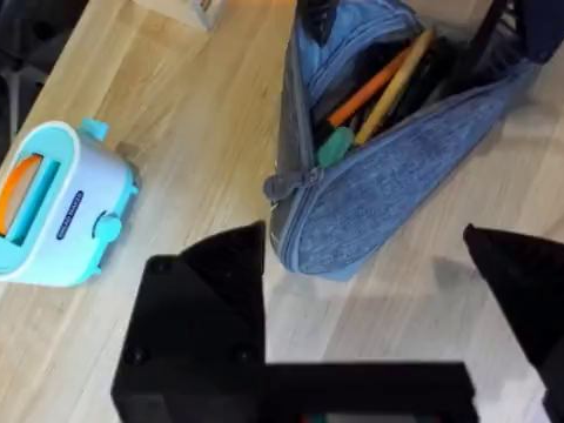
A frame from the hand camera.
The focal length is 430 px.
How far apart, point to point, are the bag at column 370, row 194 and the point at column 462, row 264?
9.8 cm
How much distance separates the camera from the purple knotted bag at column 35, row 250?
I can't spot any purple knotted bag.
